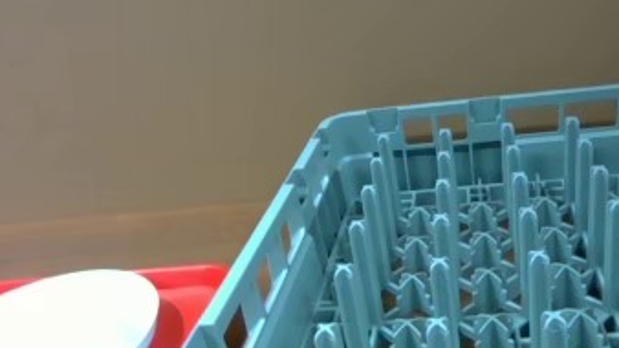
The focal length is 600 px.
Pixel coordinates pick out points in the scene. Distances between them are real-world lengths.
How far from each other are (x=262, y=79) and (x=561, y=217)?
12.80 inches

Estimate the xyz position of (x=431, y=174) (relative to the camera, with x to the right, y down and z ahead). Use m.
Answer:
(0.120, 0.001, 0.567)

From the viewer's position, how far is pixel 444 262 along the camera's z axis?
0.307 metres

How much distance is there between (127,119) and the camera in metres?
0.672

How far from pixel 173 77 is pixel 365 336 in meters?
0.398

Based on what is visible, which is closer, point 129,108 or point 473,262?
point 473,262

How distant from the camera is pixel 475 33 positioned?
56.0 centimetres

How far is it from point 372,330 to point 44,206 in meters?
0.493

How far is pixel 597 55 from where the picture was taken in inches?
21.29

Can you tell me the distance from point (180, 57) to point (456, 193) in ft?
1.025

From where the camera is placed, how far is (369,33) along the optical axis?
58.2 cm

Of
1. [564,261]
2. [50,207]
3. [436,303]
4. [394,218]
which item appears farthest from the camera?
[50,207]

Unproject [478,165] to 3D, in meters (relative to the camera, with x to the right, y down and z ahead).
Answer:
(0.163, -0.008, 0.554)

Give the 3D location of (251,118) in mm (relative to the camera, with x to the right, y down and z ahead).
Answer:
(-56, -58, 641)

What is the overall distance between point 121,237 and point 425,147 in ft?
1.088

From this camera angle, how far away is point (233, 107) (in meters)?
0.641

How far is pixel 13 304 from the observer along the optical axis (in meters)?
0.520

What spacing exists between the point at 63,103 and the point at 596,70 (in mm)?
552

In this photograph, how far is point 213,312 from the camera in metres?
0.299

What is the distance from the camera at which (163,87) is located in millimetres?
649

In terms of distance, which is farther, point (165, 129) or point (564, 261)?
point (165, 129)

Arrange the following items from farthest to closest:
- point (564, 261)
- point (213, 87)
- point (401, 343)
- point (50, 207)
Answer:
point (50, 207) > point (213, 87) > point (564, 261) > point (401, 343)

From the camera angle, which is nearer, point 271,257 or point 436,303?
point 436,303
